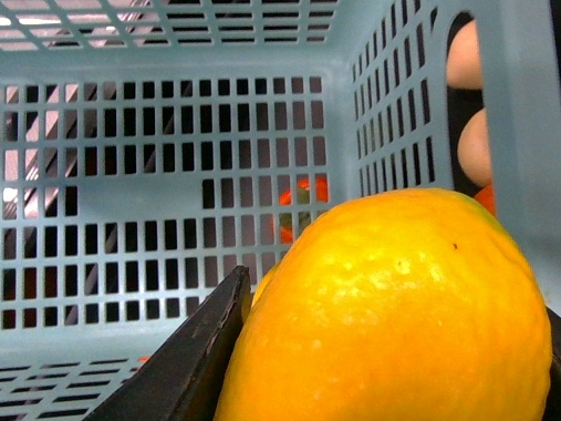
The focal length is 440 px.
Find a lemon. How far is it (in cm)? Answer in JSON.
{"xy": [391, 324], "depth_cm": 6.2}
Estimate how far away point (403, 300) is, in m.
0.06
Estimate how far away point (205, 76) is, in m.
0.33
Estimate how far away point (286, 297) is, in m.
0.07
